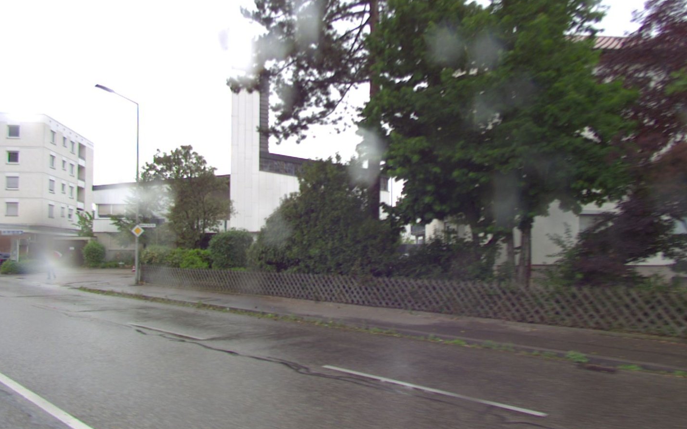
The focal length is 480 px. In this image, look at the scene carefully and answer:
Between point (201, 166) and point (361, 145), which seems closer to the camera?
point (361, 145)

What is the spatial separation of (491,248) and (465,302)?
139cm

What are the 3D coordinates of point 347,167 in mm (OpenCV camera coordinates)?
(116, -1342, 14203)

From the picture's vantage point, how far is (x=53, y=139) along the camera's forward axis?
5492cm

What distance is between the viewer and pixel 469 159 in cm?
1133

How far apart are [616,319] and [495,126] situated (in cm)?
430

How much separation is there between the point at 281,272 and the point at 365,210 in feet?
12.8

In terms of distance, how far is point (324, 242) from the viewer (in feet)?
45.5

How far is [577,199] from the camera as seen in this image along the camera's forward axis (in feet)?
46.5

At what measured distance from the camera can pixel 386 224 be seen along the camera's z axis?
1291cm

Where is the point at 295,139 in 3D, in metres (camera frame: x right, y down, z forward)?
(-1.56, -2.36, 15.62)

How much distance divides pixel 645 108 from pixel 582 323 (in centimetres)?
704

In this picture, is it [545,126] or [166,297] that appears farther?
[166,297]

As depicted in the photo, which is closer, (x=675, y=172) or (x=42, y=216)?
(x=675, y=172)

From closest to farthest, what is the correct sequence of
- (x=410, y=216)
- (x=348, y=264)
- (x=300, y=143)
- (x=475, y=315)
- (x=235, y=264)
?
(x=475, y=315)
(x=348, y=264)
(x=410, y=216)
(x=300, y=143)
(x=235, y=264)

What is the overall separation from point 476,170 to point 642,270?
383 cm

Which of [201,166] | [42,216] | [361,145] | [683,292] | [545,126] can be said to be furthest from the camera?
[42,216]

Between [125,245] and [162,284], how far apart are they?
22407 mm

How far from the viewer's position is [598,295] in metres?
9.33

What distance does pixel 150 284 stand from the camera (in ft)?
68.0

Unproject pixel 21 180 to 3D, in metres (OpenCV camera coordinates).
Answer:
(-35.22, -3.60, 51.54)

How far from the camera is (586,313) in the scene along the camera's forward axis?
30.8ft

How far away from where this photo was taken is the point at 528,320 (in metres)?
10.1
